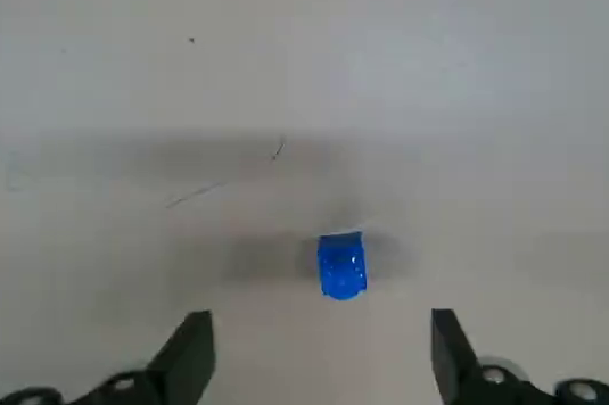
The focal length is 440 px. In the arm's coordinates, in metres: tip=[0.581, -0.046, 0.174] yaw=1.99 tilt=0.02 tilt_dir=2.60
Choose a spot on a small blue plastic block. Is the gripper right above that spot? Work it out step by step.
Small blue plastic block: at (342, 264)
Going straight down, the gripper lands at: (335, 215)
Error right in the picture ≈ 0.005 m
Error up in the picture ≈ -0.018 m
Picture right, in the arm's axes = (cos(yaw), sin(yaw)) = (cos(1.99), sin(1.99)) = (-0.407, 0.913)
Picture up, in the arm's axes = (-sin(yaw), cos(yaw)) = (-0.913, -0.407)
Move = error right × picture right + error up × picture up = 0.005 × (-0.407, 0.913) + (-0.018) × (-0.913, -0.407) = (0.014, 0.012) m
New position = tip + move = (0.581, -0.046) + (0.014, 0.012) = (0.595, -0.034) m
Length of the move = √(0.014² + 0.012²) = 0.018 m
Lined up (within 0.02 m)? 0.018 < 0.02, so yes
